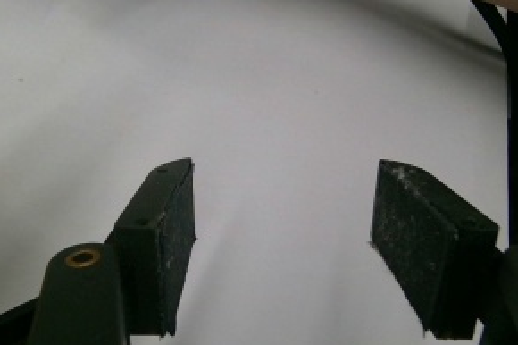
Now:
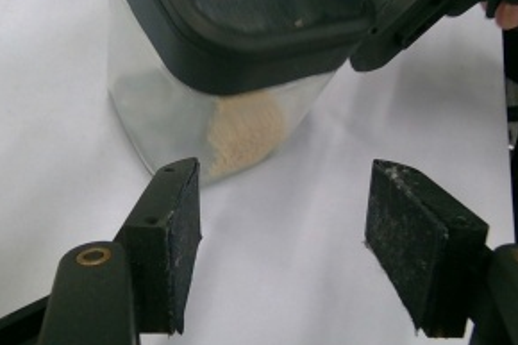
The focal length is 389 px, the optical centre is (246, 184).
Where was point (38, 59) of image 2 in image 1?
[79, 40]
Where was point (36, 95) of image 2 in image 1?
[77, 68]
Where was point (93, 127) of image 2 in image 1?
[123, 96]
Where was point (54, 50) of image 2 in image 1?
[93, 33]
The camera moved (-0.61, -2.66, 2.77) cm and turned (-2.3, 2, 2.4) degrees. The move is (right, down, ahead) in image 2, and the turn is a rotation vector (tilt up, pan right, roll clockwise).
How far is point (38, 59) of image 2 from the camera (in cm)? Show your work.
Match in image 1: (79, 40)
Lens distortion: small
With the camera's turn undone = (79, 40) rotated by (2.3, -2, -2.4) degrees = (53, 27)
Shift in y = 27 - 59 = -32 px
Pixels from centre = 27 - 184 = -157 px
Depth = (focal length * move down - pixels from centre * move ahead) / shift = (389 * (-2.66) - (-157) * 2.77) / (-32) = (-1034.74 - (-434.89)) / (-32) = -599.85 / (-32) = 18.7 cm
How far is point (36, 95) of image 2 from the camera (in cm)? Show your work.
Match in image 1: (77, 68)
Lens distortion: small
With the camera's turn undone = (77, 68) rotated by (2.3, -2, -2.4) degrees = (53, 56)
Shift in y = 56 - 95 = -39 px
Pixels from centre = 56 - 184 = -128 px
Depth = (focal length * move down - pixels from centre * move ahead) / shift = (389 * (-2.66) - (-128) * 2.77) / (-39) = (-1034.74 - (-354.56)) / (-39) = -680.18 / (-39) = 17.4 cm
